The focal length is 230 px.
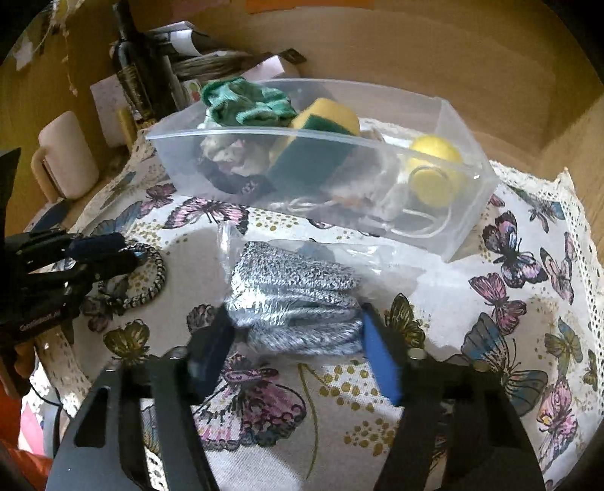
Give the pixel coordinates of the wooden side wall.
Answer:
(566, 143)

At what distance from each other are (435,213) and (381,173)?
4.3 cm

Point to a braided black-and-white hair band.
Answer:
(150, 275)

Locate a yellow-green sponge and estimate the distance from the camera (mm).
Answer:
[321, 128], 117 mm

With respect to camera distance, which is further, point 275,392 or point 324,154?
point 324,154

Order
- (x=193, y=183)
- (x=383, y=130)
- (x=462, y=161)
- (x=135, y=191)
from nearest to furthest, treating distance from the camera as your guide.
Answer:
(x=462, y=161) → (x=193, y=183) → (x=135, y=191) → (x=383, y=130)

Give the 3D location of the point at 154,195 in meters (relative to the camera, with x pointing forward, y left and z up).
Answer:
(0.207, 0.149, 0.057)

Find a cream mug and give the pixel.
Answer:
(63, 159)

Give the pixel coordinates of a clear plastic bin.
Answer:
(446, 211)

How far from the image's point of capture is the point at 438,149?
116 mm

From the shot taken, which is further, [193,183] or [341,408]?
[193,183]

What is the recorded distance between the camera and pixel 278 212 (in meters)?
0.181

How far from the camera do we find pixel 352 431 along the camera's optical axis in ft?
0.273

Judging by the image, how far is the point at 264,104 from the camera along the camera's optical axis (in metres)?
0.153

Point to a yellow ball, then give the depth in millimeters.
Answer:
(432, 169), 102 millimeters

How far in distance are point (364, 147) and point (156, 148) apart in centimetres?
16.9

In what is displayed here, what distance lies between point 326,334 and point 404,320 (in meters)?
0.054

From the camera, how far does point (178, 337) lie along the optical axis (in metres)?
0.118

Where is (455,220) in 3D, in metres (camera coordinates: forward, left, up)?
(0.119, -0.098, 0.019)

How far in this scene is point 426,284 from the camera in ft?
0.431

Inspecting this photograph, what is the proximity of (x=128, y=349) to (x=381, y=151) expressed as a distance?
18.9 cm

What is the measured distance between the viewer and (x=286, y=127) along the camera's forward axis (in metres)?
0.141

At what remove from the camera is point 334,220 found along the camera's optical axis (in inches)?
6.53
